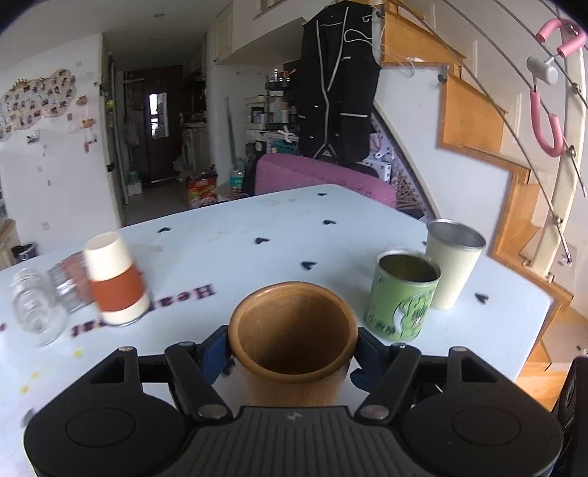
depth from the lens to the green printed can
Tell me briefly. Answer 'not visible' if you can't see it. About 24.7 cm from the camera.
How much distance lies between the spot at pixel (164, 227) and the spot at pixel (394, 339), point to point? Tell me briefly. Around 48.0 cm, point to point.
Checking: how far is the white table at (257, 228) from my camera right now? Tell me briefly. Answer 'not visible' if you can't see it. Roughly 52.0 cm from the viewpoint.
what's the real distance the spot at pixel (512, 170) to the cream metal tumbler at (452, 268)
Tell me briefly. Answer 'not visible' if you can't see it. ~43.1 cm
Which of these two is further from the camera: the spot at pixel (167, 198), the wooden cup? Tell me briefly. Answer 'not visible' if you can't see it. The spot at pixel (167, 198), I'd say.
